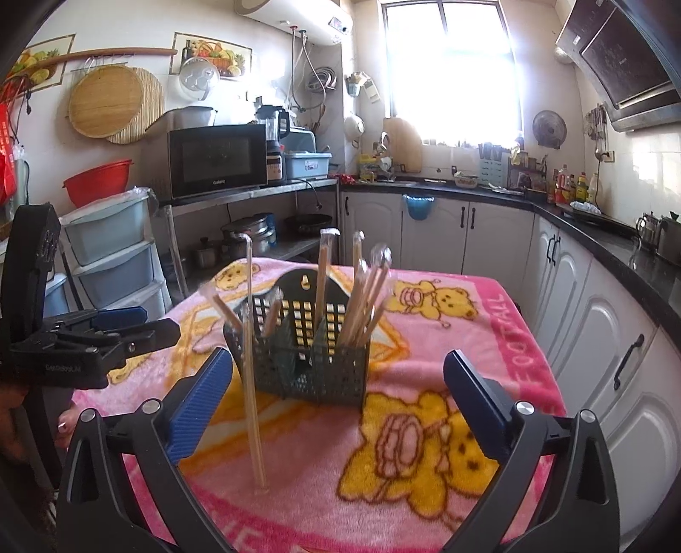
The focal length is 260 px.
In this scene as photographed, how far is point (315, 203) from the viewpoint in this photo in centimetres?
182.0

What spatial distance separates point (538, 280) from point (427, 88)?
68.13 inches

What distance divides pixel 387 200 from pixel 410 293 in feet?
3.61

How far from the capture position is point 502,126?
57.55 inches

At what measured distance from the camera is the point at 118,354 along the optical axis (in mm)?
98

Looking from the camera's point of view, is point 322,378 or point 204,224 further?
point 204,224

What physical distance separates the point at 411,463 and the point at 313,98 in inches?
84.38

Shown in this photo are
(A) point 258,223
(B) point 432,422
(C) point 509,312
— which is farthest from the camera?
(A) point 258,223

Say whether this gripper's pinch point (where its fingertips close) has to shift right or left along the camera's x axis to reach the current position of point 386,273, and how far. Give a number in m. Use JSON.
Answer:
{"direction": "right", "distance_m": 0.043}

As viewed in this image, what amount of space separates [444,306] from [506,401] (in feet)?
1.63

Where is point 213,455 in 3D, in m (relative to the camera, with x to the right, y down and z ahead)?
(-0.146, 0.207, 0.230)

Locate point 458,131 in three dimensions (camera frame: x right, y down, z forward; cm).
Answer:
(94.8, -117.4, 165.9)

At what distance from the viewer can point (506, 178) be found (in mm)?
1522

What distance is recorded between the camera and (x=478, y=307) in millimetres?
514

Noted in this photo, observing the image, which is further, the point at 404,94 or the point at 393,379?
the point at 404,94

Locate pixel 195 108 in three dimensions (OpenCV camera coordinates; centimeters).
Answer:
(-52.4, -63.1, 69.7)

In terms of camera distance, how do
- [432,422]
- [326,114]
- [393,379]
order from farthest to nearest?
[326,114], [393,379], [432,422]

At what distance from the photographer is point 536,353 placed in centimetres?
34.8

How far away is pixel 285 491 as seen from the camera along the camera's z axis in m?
0.20

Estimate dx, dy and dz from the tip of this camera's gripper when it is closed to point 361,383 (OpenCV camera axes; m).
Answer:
(0.027, 0.085, 0.160)

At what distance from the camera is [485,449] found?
0.06 meters

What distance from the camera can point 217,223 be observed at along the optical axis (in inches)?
51.83

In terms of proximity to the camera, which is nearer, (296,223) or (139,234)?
(139,234)

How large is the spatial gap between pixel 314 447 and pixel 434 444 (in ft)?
0.46

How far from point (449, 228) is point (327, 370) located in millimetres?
1376

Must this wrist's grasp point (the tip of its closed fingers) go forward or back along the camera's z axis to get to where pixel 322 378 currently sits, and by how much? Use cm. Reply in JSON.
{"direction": "forward", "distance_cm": 16.8}

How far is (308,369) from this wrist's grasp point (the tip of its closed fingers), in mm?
187
